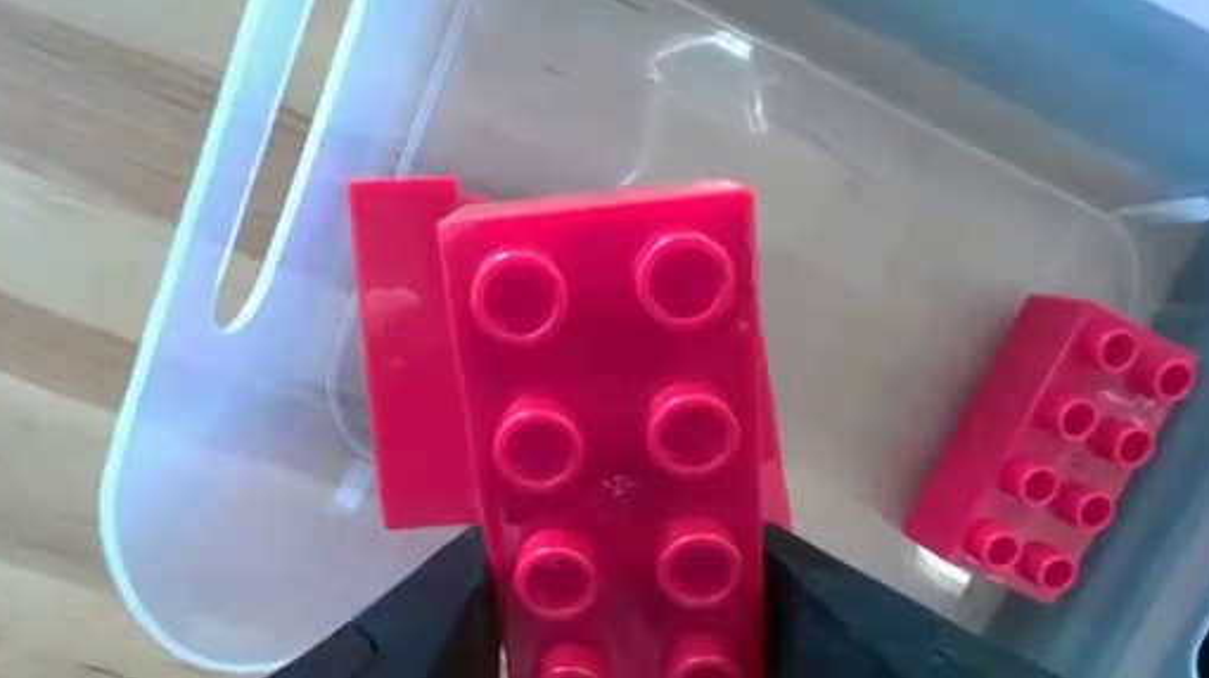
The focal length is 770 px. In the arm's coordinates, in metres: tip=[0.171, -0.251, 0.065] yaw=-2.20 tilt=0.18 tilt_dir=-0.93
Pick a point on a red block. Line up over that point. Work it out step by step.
Red block: at (610, 401)
Spot straight below the gripper: (629, 554)
Offset right in the image ≈ -0.006 m
Offset up in the image ≈ 0.025 m
Image right, in the arm's axes = (cos(yaw), sin(yaw)) = (cos(-2.20), sin(-2.20)) = (-0.589, -0.808)
Image up, in the arm's axes = (-sin(yaw), cos(yaw)) = (0.808, -0.589)
Move = offset right × image right + offset up × image up = -0.006 × (-0.589, -0.808) + 0.025 × (0.808, -0.589) = (0.024, -0.010) m
Target = tip + move = (0.171, -0.251) + (0.024, -0.010) = (0.195, -0.261) m
Length of the move = √(0.024² + (-0.010)²) = 0.026 m
Lined up to begin with (within 0.02 m)? 0.026 ≥ 0.02, so no
